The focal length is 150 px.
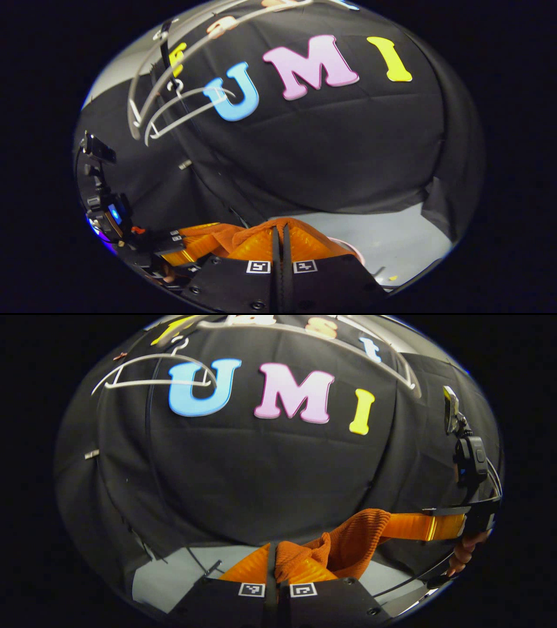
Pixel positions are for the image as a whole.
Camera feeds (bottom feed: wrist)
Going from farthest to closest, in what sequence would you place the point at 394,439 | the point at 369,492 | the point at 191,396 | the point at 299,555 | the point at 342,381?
the point at 369,492, the point at 394,439, the point at 342,381, the point at 191,396, the point at 299,555

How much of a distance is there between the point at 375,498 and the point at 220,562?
1.267 metres

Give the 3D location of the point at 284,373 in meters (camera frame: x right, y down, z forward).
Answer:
(0.026, -0.484, 0.525)

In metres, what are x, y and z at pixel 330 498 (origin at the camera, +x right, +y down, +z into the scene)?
(0.318, 0.187, 0.876)

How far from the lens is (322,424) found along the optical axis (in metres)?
0.652

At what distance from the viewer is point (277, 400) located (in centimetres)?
57.6

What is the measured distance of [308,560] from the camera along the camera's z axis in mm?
95

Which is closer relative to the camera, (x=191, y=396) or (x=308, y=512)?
(x=191, y=396)

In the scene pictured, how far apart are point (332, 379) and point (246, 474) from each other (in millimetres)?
677

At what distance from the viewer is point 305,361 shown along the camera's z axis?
1.711ft

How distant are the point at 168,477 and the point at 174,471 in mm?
56

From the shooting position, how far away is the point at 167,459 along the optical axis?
553 mm

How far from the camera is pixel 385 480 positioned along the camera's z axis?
88.7 cm

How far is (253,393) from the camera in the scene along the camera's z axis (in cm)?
54.3

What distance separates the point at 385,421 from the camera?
751mm

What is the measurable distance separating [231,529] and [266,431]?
26.55 inches

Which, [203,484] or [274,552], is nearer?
[274,552]

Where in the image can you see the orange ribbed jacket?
(353,533)
